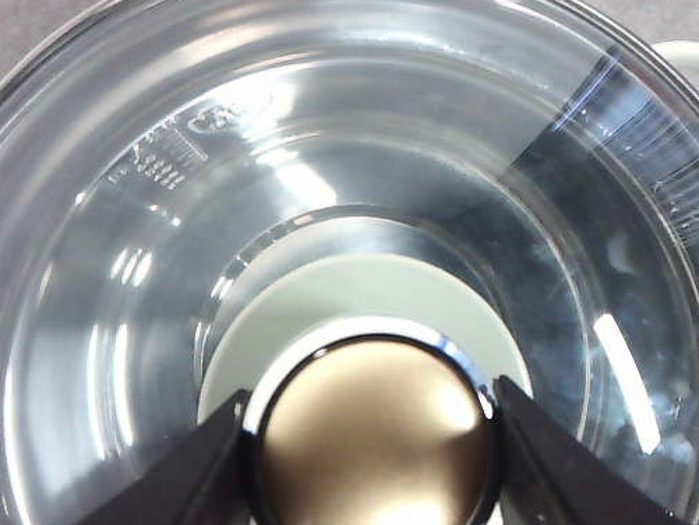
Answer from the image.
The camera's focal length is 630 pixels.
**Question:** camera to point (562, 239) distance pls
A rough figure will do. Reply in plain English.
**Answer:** In camera coordinates, point (562, 239) has a depth of 251mm.

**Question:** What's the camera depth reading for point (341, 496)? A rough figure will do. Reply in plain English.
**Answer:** The camera is separated from point (341, 496) by 110mm.

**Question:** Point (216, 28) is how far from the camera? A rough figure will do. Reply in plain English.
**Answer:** Relative to the camera, point (216, 28) sits at a depth of 177mm.

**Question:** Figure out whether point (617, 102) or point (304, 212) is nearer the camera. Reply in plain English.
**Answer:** When point (304, 212) and point (617, 102) are compared by distance to the camera, the closer is point (617, 102).

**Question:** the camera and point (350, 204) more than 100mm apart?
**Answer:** Yes.

